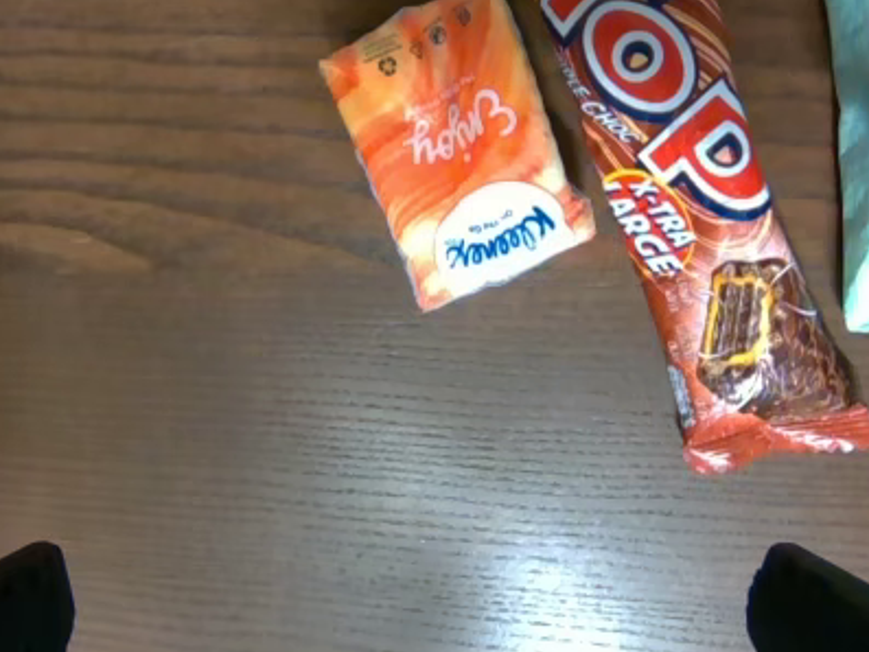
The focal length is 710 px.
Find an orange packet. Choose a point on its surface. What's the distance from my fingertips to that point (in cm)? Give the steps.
Where the fingertips would meet: pixel (400, 583), depth ≈ 9.5 cm
Orange packet: pixel (434, 90), depth ≈ 18.3 cm
Ahead = object depth - fingertip depth = 18.3 - 9.5 = 8.8 cm
Right of the fingertips ≈ 0.8 cm
Down from the fingertips ≈ -9.6 cm
Distance = sqrt(ahead^2 + right^2 + down^2) = sqrt(8.8^2 + 0.8^2 + (-9.6)^2) = 13.0 cm
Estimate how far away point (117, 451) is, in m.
0.247
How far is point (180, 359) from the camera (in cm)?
23.7
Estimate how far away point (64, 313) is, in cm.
24.0
